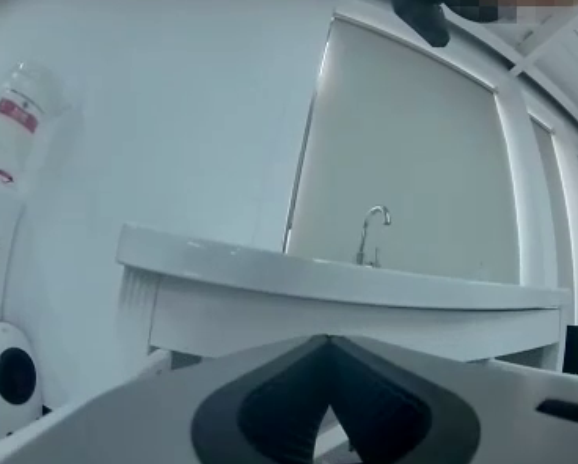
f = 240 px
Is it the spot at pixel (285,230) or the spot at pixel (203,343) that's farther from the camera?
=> The spot at pixel (285,230)
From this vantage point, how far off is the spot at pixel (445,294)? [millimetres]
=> About 298 millimeters
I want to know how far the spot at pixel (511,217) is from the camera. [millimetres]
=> About 1153 millimeters
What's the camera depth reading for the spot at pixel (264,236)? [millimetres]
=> About 793 millimeters
